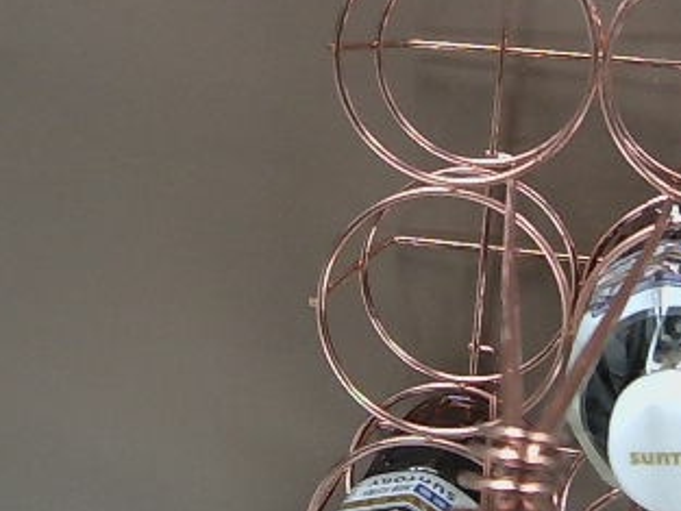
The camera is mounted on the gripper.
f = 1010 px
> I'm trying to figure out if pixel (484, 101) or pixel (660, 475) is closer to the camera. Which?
Pixel (660, 475) is the nearer one.
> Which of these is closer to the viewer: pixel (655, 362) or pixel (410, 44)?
Pixel (655, 362) is closer.
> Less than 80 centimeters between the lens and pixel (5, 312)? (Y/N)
Y
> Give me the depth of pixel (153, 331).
Approximately 49.3 centimeters.
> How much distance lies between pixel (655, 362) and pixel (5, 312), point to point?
Around 33.9 centimeters.
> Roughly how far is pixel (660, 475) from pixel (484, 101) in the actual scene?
22.2 centimeters or so.
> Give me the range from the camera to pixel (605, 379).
About 28.6 centimeters from the camera.
